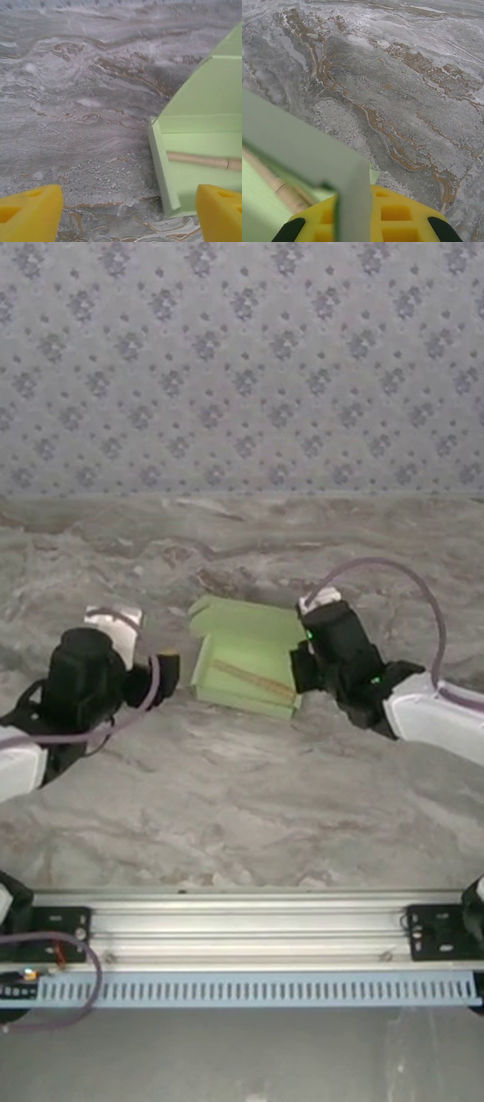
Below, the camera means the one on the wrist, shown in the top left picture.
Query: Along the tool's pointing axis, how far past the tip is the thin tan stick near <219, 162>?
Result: 12.8 centimetres
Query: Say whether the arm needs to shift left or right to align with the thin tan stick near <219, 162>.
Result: right
